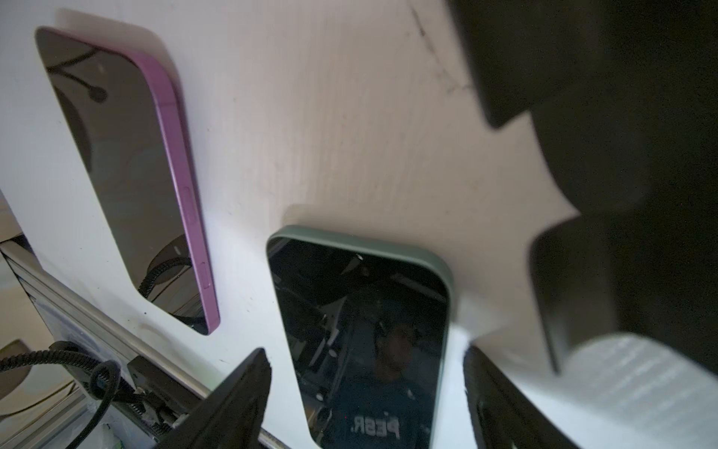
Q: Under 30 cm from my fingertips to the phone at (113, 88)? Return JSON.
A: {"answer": true}
